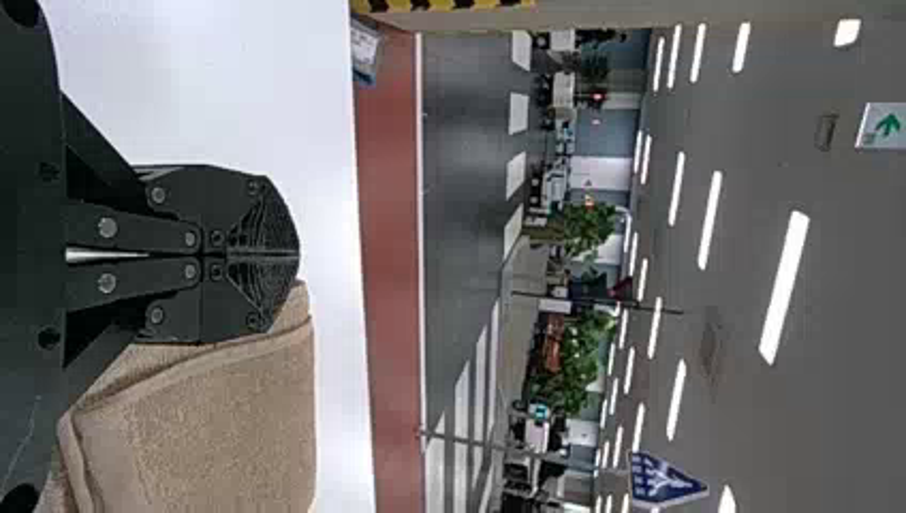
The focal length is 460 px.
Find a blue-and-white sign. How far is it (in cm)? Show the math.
Position in the image: (665, 486)
Edge pixels: (631, 479), (697, 479)
Span in the image = 697 - 631 = 66 px
Real span ~ 43.9 cm
Distance from the camera = focal length * real span / span in the image = 460 * 43.9 / 66 = 306.0 cm
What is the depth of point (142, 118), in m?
0.253
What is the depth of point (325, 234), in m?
0.450
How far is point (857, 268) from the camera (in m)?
2.799
